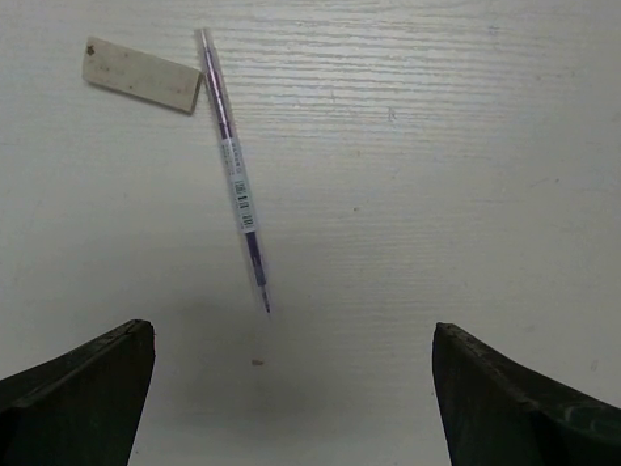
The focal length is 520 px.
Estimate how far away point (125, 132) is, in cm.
25.9
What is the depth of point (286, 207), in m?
0.272
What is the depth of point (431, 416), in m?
0.305
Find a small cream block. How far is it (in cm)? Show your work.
Position in the image: (122, 68)
Endpoints: (85, 58), (197, 92)
Apparent size = √((197 − 85)² + (92 − 58)²) = 117 px
True size ≈ 5.5 cm
Distance from the camera = focal length × true size ÷ apparent size = 520 × 5.5 ÷ 117 = 24.4 cm
